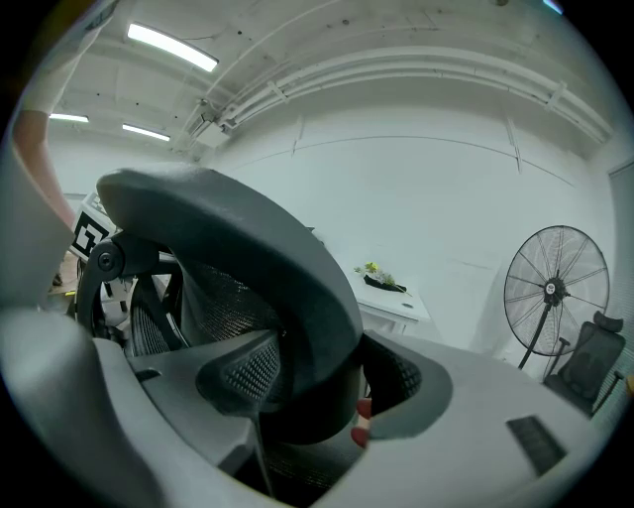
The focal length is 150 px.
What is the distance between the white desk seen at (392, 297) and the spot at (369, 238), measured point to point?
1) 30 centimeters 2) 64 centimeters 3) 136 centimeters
2
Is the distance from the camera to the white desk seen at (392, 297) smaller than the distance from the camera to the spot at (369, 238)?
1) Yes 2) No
1
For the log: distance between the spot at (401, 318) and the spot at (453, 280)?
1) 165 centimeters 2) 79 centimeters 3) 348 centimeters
2
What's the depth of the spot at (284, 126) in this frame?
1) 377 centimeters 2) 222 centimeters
2
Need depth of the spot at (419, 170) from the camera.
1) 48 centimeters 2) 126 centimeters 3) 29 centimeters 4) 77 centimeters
2
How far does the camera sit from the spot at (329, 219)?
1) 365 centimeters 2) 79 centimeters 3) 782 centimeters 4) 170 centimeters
4
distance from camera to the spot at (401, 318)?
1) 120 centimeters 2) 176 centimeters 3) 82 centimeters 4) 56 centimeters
3
